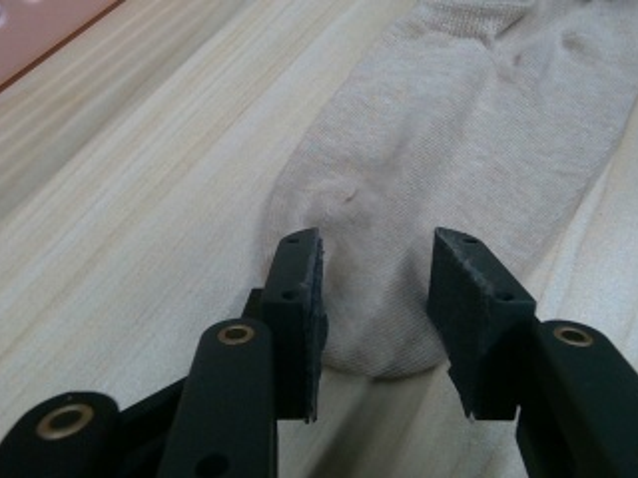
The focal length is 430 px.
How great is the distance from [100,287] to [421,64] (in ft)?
0.409

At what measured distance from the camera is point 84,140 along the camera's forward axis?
0.141 m

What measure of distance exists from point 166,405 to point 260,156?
87 mm

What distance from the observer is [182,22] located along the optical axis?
0.535 ft

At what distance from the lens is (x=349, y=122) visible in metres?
0.139

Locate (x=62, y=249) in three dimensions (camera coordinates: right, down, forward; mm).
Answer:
(-72, 3, 125)

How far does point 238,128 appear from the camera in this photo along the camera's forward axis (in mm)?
141

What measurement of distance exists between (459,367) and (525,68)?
11.7 centimetres

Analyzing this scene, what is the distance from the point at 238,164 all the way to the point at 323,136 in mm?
28

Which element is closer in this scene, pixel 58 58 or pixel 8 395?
pixel 8 395

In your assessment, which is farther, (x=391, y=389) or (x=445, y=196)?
(x=445, y=196)

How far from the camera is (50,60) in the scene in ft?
0.513

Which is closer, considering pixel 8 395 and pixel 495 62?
pixel 8 395

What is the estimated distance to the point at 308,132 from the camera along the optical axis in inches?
5.46

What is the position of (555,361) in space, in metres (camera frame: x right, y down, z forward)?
(0.034, 0.017, 0.060)

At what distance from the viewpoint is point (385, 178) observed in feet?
0.423

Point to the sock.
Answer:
(455,180)

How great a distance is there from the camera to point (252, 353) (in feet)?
0.213
